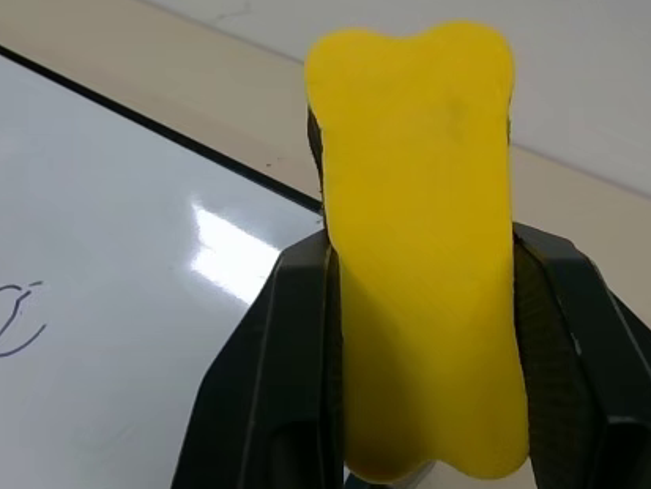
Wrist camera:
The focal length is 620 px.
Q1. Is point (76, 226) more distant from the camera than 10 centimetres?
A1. Yes.

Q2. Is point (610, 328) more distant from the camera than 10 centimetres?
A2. No.

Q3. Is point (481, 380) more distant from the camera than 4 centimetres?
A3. Yes.

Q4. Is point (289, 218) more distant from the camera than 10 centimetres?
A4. Yes.

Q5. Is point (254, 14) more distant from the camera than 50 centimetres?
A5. Yes.

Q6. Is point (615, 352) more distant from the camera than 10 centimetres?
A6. No.

